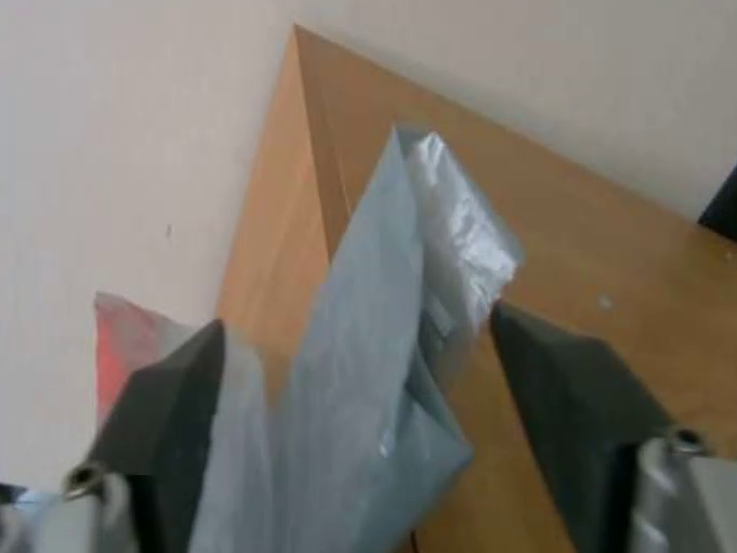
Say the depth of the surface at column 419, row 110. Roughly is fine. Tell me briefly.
Roughly 35 cm from the viewpoint.
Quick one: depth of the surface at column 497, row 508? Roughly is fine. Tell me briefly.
15 cm from the camera.
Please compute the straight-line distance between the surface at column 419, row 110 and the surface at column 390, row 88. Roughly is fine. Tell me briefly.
They're about 2 cm apart.
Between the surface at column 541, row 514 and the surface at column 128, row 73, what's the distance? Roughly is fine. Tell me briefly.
roughly 33 cm
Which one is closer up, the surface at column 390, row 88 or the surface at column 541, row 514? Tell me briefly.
The surface at column 541, row 514, it seems.
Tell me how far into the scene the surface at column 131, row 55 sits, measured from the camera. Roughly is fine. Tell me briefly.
Estimated at 34 cm.
